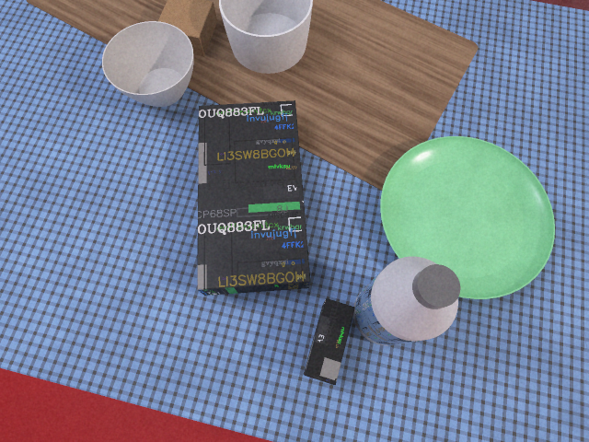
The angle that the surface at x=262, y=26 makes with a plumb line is 90°.
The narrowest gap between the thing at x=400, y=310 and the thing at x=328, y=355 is 5 millimeters.
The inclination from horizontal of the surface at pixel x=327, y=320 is 0°.
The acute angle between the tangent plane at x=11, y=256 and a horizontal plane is 0°.
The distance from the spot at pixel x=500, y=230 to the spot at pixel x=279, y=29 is 399 millimeters.
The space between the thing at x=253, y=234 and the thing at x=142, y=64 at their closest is 31 millimeters.
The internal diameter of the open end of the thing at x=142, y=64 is 106 millimeters.
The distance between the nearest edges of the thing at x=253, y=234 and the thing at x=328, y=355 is 23 millimeters.
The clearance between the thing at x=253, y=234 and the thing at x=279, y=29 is 70 millimeters.
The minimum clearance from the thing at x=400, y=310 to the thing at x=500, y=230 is 15 millimeters.
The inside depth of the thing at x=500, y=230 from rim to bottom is 16 millimeters.
